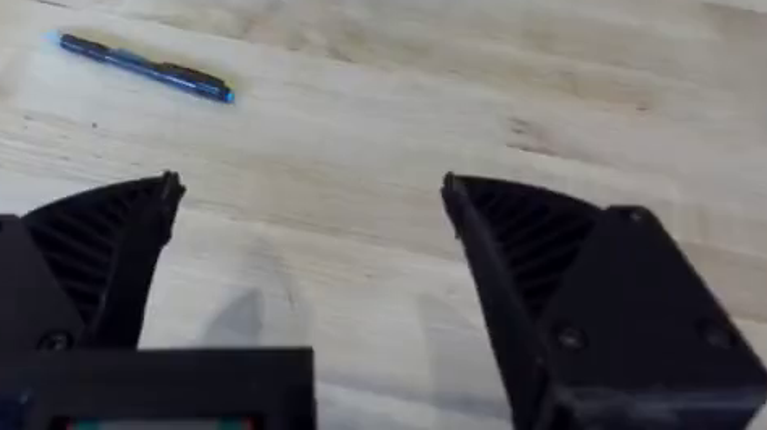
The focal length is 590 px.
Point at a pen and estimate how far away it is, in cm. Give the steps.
Location: (146, 67)
Edges: (60, 37), (232, 94)
Size in pixels = √((232 − 60)² + (94 − 37)²) = 181 px
Physical size ≈ 12.9 cm
Distance = focal length × physical size ÷ size in pixels = 590 × 12.9 ÷ 181 = 42.0 cm
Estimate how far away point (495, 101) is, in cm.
44.2
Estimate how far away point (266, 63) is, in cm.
43.6
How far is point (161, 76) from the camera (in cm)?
41.6
